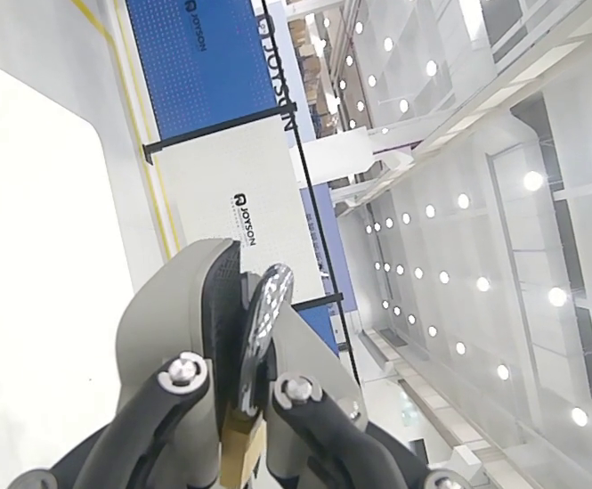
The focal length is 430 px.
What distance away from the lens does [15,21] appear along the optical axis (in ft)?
5.760

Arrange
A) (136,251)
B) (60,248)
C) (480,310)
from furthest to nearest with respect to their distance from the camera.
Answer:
(480,310) > (136,251) > (60,248)

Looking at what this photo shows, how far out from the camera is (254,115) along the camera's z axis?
327.0 cm

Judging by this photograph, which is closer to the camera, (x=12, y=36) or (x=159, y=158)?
(x=12, y=36)

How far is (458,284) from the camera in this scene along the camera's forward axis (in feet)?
22.312

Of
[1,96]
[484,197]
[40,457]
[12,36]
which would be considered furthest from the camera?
[484,197]

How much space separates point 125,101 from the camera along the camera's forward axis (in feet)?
10.028

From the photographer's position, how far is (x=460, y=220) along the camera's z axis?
6446 millimetres

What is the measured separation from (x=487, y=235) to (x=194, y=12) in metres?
4.588

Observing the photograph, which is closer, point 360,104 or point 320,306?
point 320,306

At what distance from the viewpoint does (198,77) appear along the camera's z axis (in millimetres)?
3289

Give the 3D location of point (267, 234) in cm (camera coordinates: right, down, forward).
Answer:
(-21.8, -7.3, 325.8)

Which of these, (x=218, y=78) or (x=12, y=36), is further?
(x=218, y=78)

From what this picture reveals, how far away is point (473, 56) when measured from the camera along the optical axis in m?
5.334

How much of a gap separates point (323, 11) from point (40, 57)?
241.82 inches

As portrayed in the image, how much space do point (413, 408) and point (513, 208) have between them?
160.90 inches

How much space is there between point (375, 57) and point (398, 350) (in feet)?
16.462

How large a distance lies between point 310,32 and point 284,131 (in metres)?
4.693

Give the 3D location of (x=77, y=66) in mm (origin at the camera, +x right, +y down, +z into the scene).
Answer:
(-1231, -1014, 2351)

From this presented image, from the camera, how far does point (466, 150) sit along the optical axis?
6020 millimetres

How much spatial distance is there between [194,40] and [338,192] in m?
4.830

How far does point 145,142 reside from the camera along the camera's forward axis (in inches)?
130.01

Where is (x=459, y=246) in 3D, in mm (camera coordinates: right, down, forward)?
(2425, 38, 6615)
